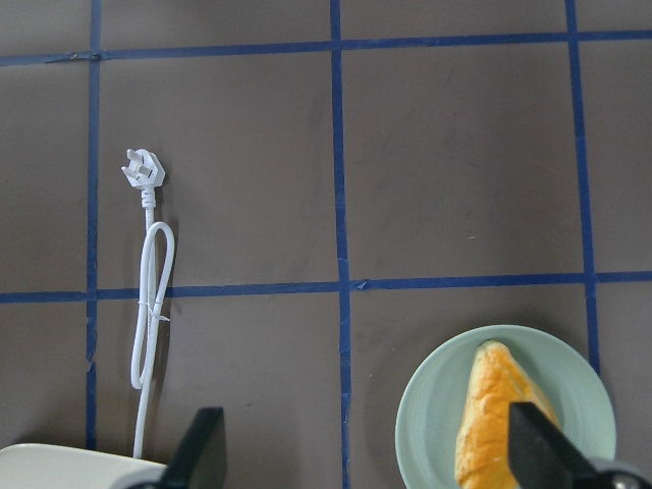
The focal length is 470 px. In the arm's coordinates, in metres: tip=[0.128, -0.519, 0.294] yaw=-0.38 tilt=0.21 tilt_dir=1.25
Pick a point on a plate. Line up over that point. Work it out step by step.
Plate: at (428, 406)
Spot straight below the gripper: (347, 340)
Gap right in the picture ≈ 0.075 m
Gap up in the picture ≈ -0.063 m
Picture right, in the arm's axes = (cos(yaw), sin(yaw)) = (cos(-0.38), sin(-0.38)) = (0.929, -0.371)
Picture up, in the arm's axes = (-sin(yaw), cos(yaw)) = (0.371, 0.929)
Move = gap right × picture right + gap up × picture up = 0.075 × (0.929, -0.371) + (-0.063) × (0.371, 0.929) = (0.046, -0.086) m
New position = tip + move = (0.128, -0.519) + (0.046, -0.086) = (0.174, -0.605) m
Distance to move = √(0.046² + (-0.086)²) = 0.098 m
Lined up before moving (within 0.02 m)? 0.098 ≥ 0.02, so no
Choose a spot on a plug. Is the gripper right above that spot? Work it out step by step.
Plug: at (141, 168)
Spot straight below the gripper: (347, 340)
Gap right in the picture ≈ -0.189 m
Gap up in the picture ≈ 0.165 m
Picture right, in the arm's axes = (cos(yaw), sin(yaw)) = (cos(-0.38), sin(-0.38)) = (0.929, -0.371)
Picture up, in the arm's axes = (-sin(yaw), cos(yaw)) = (0.371, 0.929)
Move = gap right × picture right + gap up × picture up = -0.189 × (0.929, -0.371) + 0.165 × (0.371, 0.929) = (-0.114, 0.223) m
New position = tip + move = (0.128, -0.519) + (-0.114, 0.223) = (0.014, -0.296) m
Distance to move = √((-0.114)² + 0.223²) = 0.250 m
Lined up (within 0.02 m)? 0.250 ≥ 0.02, so no
